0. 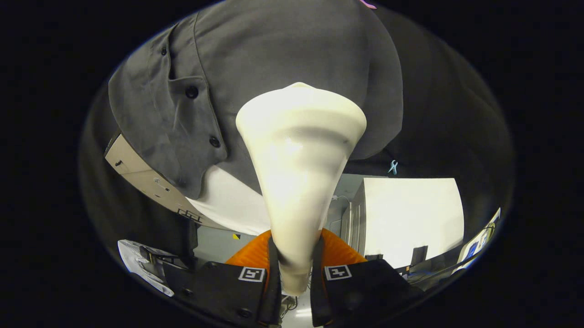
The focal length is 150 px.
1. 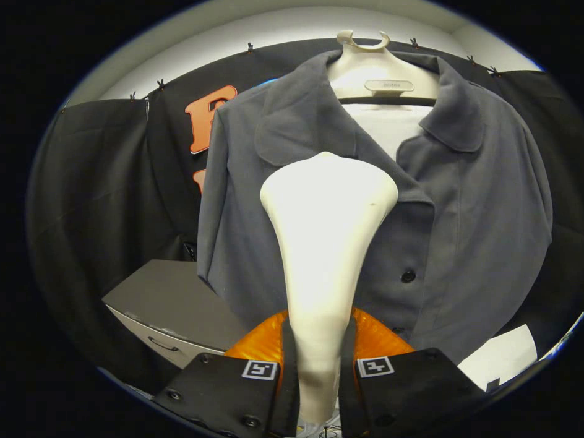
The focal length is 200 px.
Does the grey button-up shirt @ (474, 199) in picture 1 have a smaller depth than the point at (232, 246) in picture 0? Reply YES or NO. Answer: YES
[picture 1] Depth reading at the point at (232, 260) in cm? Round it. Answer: 21
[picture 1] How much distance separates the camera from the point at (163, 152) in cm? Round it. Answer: 94
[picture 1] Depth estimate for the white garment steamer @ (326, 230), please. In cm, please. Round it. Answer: 11
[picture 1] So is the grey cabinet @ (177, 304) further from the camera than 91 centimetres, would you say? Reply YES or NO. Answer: NO
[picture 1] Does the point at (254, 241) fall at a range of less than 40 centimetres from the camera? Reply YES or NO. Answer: YES
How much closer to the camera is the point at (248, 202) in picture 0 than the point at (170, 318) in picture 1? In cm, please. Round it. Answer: 8
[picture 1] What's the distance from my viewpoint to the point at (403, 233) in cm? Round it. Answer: 16
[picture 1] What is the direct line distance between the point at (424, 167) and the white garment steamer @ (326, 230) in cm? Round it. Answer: 12
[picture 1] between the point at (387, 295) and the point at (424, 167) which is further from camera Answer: point at (387, 295)
